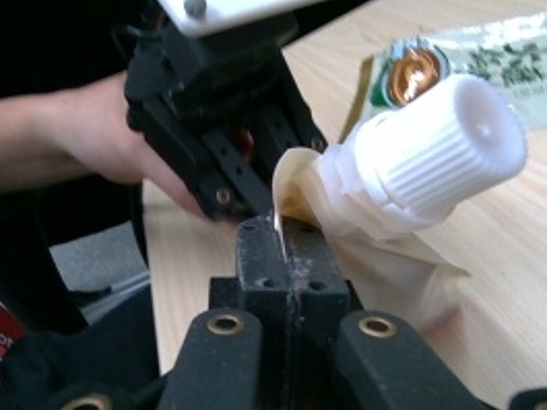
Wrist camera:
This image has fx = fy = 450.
[request] does the spot at pixel [446, 75] sit closer to the lens than the white ribbed screw cap near [428, 147] does
[reply] Nope.
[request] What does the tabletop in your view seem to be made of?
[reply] Light-coloured wood
[request] From where the camera is, is the spot at pixel [195, 89] the more distant one compared to the spot at pixel [145, 281]?
[reply] Nope.
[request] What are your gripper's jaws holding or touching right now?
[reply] The edge of a cream-coloured pouch
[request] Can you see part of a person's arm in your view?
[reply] Yes, on the left
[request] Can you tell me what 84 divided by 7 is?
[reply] 12
